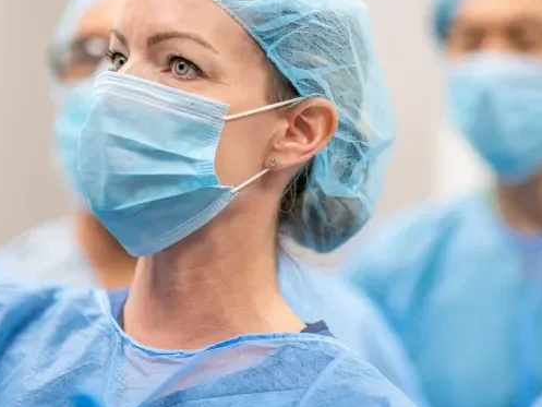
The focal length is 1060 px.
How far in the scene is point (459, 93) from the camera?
105 inches

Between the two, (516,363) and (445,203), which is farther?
(445,203)

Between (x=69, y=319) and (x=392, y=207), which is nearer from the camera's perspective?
(x=69, y=319)

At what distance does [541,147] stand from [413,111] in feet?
2.94

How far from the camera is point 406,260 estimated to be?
2.69 metres

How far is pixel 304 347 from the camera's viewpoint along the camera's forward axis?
4.06ft

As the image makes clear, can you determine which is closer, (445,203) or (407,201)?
(445,203)

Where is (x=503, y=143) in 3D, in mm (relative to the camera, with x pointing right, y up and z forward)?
(574, 149, 2629)

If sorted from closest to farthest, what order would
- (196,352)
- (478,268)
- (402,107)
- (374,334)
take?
(196,352) → (374,334) → (478,268) → (402,107)

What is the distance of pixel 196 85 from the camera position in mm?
1237

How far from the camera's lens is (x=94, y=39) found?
2099 mm

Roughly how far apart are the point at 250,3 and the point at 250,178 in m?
0.21

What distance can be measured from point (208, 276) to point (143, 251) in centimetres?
9

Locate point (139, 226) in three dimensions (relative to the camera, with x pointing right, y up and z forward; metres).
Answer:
(-0.16, -0.03, 1.28)

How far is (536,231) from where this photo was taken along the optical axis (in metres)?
2.60

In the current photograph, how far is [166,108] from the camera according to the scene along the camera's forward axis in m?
1.24

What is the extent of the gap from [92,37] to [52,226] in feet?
1.59

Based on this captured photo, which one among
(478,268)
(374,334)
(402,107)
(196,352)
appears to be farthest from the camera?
(402,107)

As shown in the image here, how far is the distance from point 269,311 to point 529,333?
4.12ft

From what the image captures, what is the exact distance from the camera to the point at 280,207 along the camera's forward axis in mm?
1351

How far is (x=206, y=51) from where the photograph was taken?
122cm

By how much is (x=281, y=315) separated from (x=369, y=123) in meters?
0.26

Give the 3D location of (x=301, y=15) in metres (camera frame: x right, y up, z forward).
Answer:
(0.04, 0.22, 1.25)
